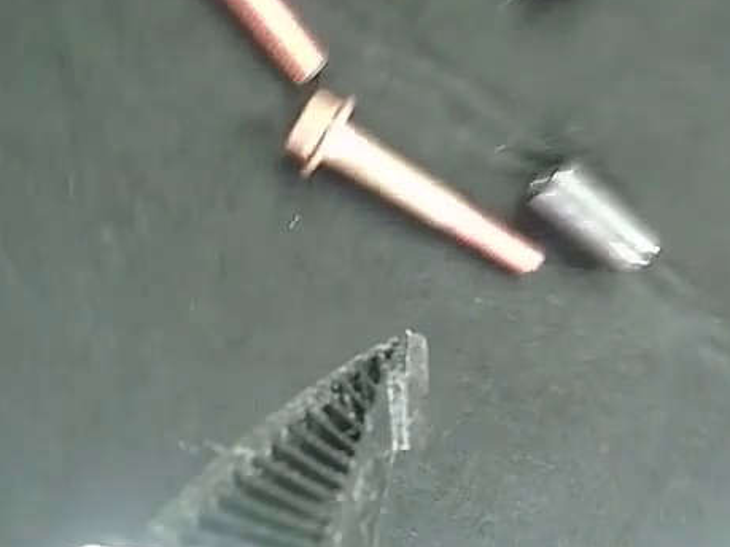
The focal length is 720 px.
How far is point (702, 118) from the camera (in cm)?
21.2
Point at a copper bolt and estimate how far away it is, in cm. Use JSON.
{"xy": [409, 183], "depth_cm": 19.3}
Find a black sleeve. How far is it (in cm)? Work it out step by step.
Pixel: (592, 218)
Edges: (541, 175), (649, 263)
Size in pixels = √((649 - 541)² + (263 - 175)²) = 139 px
Real size ≈ 4.2 cm
Depth = focal length × real size / size in pixels = 720 × 4.2 / 139 = 21.8 cm
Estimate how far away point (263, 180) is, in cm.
19.1
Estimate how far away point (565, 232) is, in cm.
21.0
